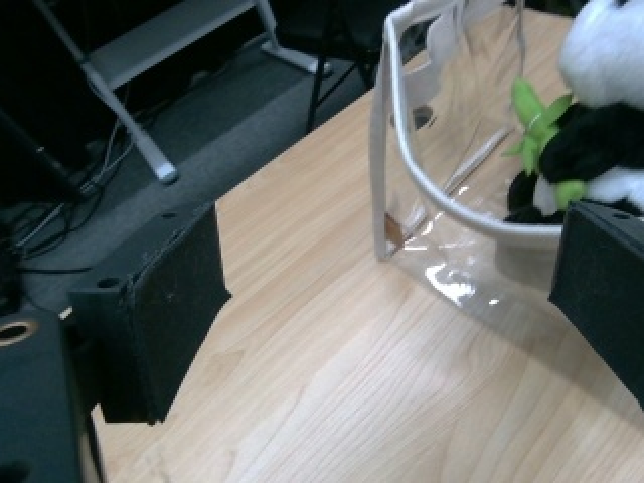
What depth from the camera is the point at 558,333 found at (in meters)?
0.289

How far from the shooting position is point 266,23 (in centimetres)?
186.5

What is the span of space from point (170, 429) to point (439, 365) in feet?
0.678

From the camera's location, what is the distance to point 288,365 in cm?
33.9

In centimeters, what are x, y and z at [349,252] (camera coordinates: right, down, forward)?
(2.5, 1.0, 39.2)

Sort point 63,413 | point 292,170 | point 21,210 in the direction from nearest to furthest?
point 63,413 → point 292,170 → point 21,210

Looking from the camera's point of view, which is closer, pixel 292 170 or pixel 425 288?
pixel 425 288

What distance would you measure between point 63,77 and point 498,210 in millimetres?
1825

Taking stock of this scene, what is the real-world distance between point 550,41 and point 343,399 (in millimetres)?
466

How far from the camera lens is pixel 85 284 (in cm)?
7.0

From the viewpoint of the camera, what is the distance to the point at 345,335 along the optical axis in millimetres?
341

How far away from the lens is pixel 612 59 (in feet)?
0.664

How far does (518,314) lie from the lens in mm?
307

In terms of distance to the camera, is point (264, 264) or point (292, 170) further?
point (292, 170)

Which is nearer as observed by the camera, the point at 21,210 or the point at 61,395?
the point at 61,395

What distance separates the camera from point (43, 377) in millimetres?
60

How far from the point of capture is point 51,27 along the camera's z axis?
150.9 cm

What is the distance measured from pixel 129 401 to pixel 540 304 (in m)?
0.302

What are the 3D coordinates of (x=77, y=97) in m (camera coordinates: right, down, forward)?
(-0.939, -0.557, 1.761)

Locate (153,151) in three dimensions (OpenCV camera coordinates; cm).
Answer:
(-63.7, -34.3, 172.5)

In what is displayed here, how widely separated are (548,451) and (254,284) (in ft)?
0.861

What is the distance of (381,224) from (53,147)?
5.925ft

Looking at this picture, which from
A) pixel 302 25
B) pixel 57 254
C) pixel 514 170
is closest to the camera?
pixel 514 170
